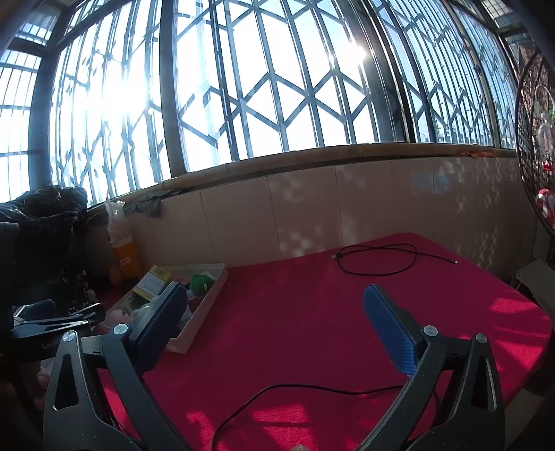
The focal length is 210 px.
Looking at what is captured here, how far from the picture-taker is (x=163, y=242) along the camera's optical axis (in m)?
0.618

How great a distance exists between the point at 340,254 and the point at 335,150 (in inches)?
12.59

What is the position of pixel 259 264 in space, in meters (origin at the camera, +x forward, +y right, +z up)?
(0.642, -0.048, -0.117)

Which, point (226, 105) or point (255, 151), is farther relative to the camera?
point (255, 151)

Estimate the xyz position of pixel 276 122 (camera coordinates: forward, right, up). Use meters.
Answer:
(0.769, 0.006, 0.405)

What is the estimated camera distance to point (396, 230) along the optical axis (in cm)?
64.2

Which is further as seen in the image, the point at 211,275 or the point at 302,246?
the point at 302,246

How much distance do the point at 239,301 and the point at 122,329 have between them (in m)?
0.421

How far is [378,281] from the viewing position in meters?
0.425

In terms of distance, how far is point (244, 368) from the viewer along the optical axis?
10.71 inches

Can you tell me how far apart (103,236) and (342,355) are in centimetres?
82.0

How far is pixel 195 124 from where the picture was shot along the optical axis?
70.5 centimetres

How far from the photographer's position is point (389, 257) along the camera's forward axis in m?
0.509

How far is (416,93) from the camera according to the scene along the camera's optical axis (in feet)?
2.300

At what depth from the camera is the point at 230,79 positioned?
2.244 ft

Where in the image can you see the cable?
(382,258)

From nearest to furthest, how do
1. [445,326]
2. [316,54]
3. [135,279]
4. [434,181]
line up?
[445,326], [135,279], [434,181], [316,54]

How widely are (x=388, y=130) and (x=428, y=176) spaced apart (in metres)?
0.273
